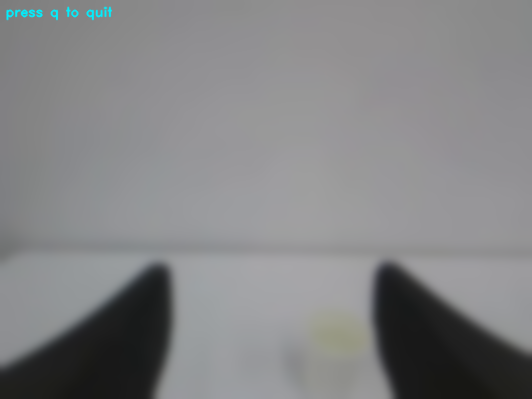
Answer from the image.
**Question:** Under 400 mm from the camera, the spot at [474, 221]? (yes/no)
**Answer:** No

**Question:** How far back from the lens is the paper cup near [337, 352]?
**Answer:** 404 mm

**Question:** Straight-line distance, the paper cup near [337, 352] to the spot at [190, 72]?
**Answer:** 403 mm

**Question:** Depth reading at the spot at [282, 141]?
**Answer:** 632 mm

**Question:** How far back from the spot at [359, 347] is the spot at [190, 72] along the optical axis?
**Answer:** 154 mm

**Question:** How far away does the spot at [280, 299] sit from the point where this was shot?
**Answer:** 595 mm

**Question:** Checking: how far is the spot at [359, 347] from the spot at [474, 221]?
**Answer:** 424 mm

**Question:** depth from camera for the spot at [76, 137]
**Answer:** 610 mm

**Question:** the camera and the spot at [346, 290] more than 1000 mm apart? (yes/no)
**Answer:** No

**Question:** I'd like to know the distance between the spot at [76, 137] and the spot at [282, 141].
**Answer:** 307 mm

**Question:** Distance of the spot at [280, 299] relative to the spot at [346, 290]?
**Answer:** 107 mm

